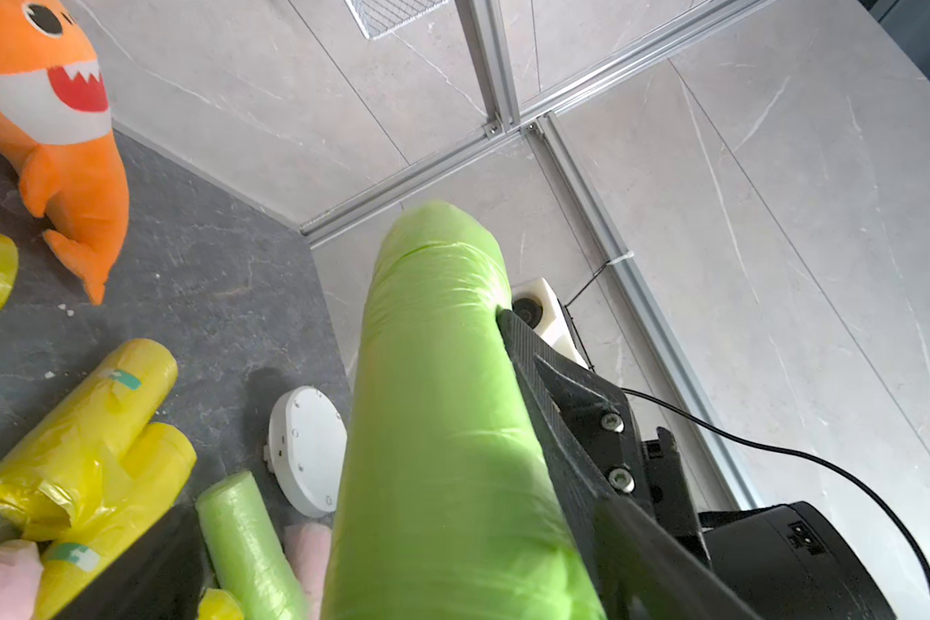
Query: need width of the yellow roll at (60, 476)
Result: 2.6 inches
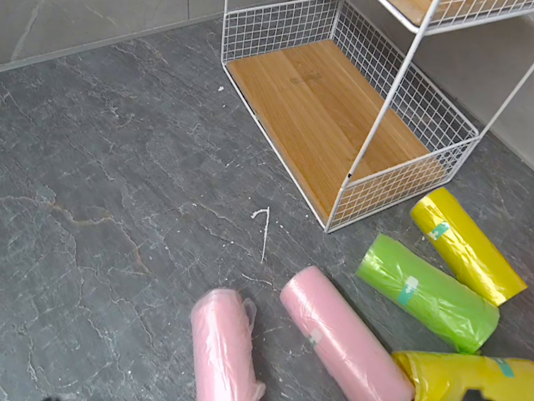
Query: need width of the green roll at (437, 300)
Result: 1.9 inches
